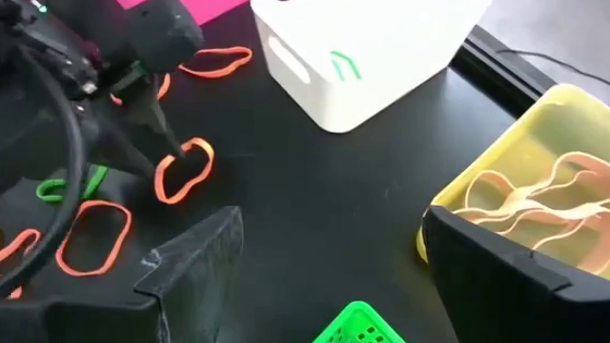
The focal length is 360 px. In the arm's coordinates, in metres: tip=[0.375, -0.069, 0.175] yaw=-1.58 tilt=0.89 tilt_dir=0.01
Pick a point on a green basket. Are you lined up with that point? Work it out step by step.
Green basket: at (358, 339)
Going straight down, the gripper lands at: (326, 310)
Gap right in the picture: about 0.021 m
Gap up in the picture: about -0.021 m
Picture right, in the arm's axes = (cos(yaw), sin(yaw)) = (cos(-1.58), sin(-1.58)) = (-0.009, -1.000)
Picture up, in the arm's axes = (-sin(yaw), cos(yaw)) = (1.000, -0.009)
Move = gap right * picture right + gap up * picture up = 0.021 * (-0.009, -1.000) + (-0.021) * (1.000, -0.009) = (-0.021, -0.021) m
New position = tip + move = (0.375, -0.069) + (-0.021, -0.021) = (0.354, -0.090) m
Length of the move = sqrt((-0.021)^2 + (-0.021)^2) = 0.030 m
Lined up (within 0.02 m)? 0.030 >= 0.02, so no
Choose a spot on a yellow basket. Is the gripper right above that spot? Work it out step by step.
Yellow basket: at (570, 123)
Going straight down, the gripper lands at: (326, 310)
Gap right in the picture: about 0.212 m
Gap up in the picture: about 0.142 m
Picture right, in the arm's axes = (cos(yaw), sin(yaw)) = (cos(-1.58), sin(-1.58)) = (-0.009, -1.000)
Picture up, in the arm's axes = (-sin(yaw), cos(yaw)) = (1.000, -0.009)
Move = gap right * picture right + gap up * picture up = 0.212 * (-0.009, -1.000) + 0.142 * (1.000, -0.009) = (0.140, -0.213) m
New position = tip + move = (0.375, -0.069) + (0.140, -0.213) = (0.515, -0.282) m
Length of the move = sqrt(0.140^2 + (-0.213)^2) = 0.255 m
Lined up (within 0.02 m)? 0.255 >= 0.02, so no
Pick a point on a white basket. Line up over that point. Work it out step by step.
White basket: at (364, 36)
Going straight down, the gripper lands at: (326, 310)
Gap right in the picture: about 0.050 m
Gap up in the picture: about 0.282 m
Picture right, in the arm's axes = (cos(yaw), sin(yaw)) = (cos(-1.58), sin(-1.58)) = (-0.009, -1.000)
Picture up, in the arm's axes = (-sin(yaw), cos(yaw)) = (1.000, -0.009)
Move = gap right * picture right + gap up * picture up = 0.050 * (-0.009, -1.000) + 0.282 * (1.000, -0.009) = (0.282, -0.053) m
New position = tip + move = (0.375, -0.069) + (0.282, -0.053) = (0.657, -0.122) m
Length of the move = sqrt(0.282^2 + (-0.053)^2) = 0.287 m
Already lined up (within 0.02 m)? 0.287 >= 0.02, so no
